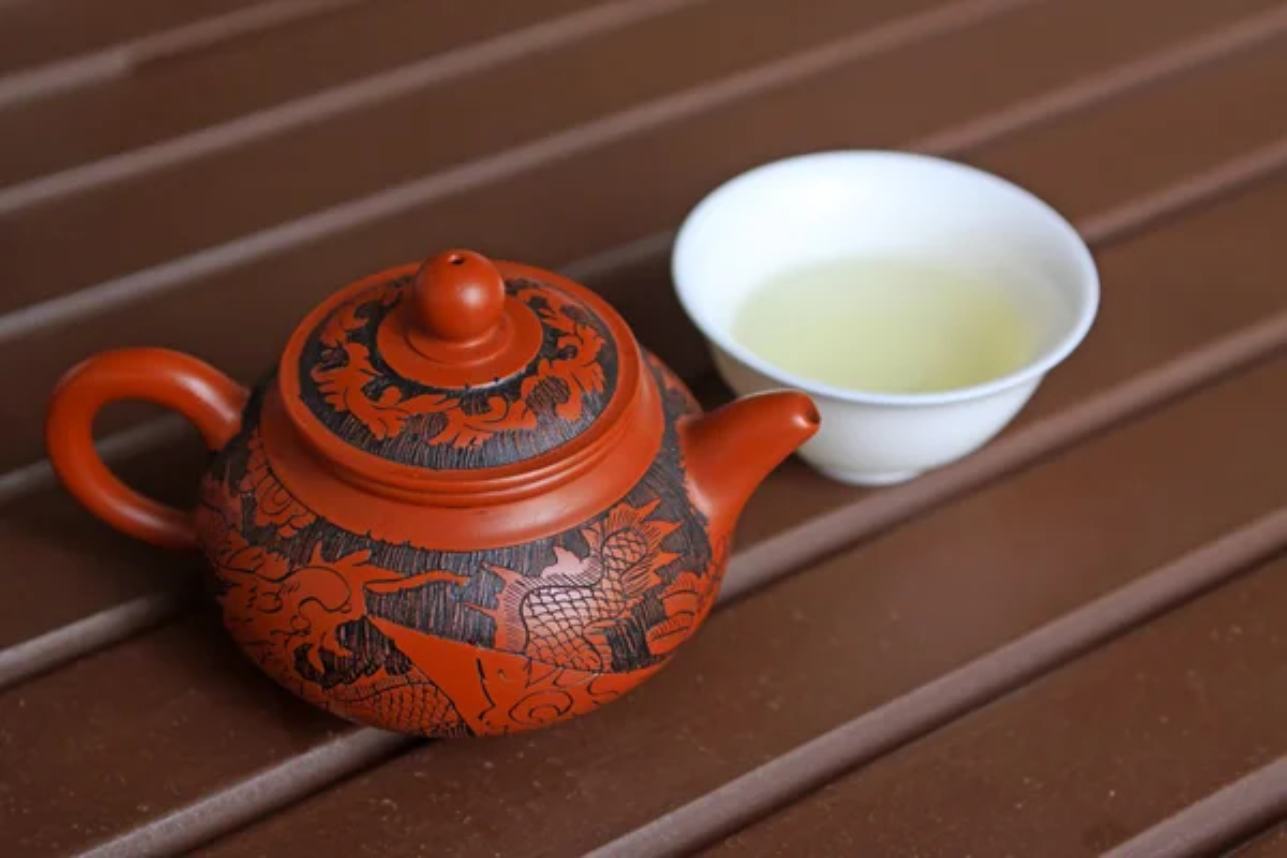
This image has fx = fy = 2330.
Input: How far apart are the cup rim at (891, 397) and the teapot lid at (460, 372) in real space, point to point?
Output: roughly 2.9 inches
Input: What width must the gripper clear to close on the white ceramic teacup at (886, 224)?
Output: roughly 2.4 inches
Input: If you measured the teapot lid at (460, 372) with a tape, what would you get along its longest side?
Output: roughly 2.0 inches
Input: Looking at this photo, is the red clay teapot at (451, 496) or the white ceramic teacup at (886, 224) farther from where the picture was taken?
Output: the white ceramic teacup
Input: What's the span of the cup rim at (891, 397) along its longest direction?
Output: roughly 2.7 inches
